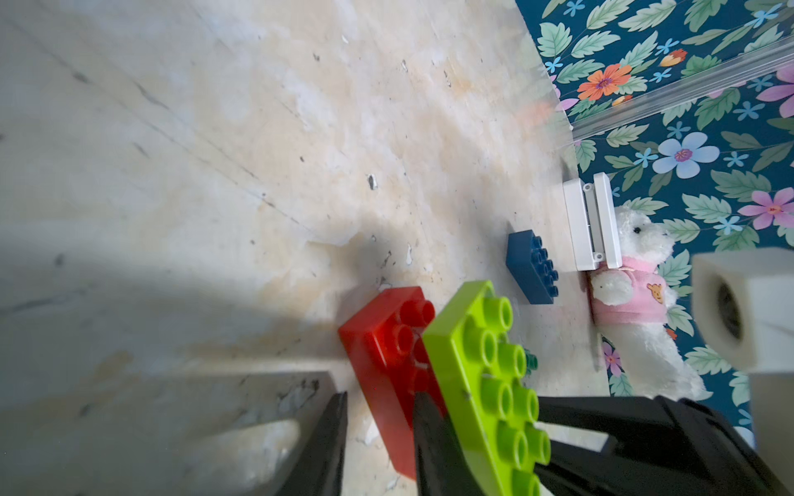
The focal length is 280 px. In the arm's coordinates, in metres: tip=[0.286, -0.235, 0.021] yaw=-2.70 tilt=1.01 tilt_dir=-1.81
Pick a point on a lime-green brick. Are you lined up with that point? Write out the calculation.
Lime-green brick: pixel (478, 364)
Going straight down, the gripper lands at: (382, 406)
Error right in the image ≈ -0.003 m
Error up in the image ≈ 0.017 m
Image right, in the arm's axes = (cos(yaw), sin(yaw)) = (cos(-2.70), sin(-2.70)) = (-0.904, -0.427)
Image up, in the arm's axes = (-sin(yaw), cos(yaw)) = (0.427, -0.904)
Move = error right × image right + error up × image up = -0.003 × (-0.904, -0.427) + 0.017 × (0.427, -0.904) = (0.010, -0.014) m
Goal = tip + move = (0.286, -0.235) + (0.010, -0.014) = (0.296, -0.249) m
Length of the move = √(0.010² + (-0.014)²) = 0.017 m
Lined up (within 0.02 m)? 0.017 < 0.02, so yes
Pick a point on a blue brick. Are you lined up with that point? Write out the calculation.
Blue brick: pixel (530, 265)
Going straight down, the gripper lands at: (382, 406)
Error right in the image ≈ 0.152 m
Error up in the image ≈ 0.066 m
Image right, in the arm's axes = (cos(yaw), sin(yaw)) = (cos(-2.70), sin(-2.70)) = (-0.904, -0.427)
Image up, in the arm's axes = (-sin(yaw), cos(yaw)) = (0.427, -0.904)
Move = error right × image right + error up × image up = 0.152 × (-0.904, -0.427) + 0.066 × (0.427, -0.904) = (-0.109, -0.125) m
Goal = tip + move = (0.286, -0.235) + (-0.109, -0.125) = (0.177, -0.360) m
Length of the move = √((-0.109)² + (-0.125)²) = 0.166 m
Lined up (within 0.02 m)? 0.166 ≥ 0.02, so no
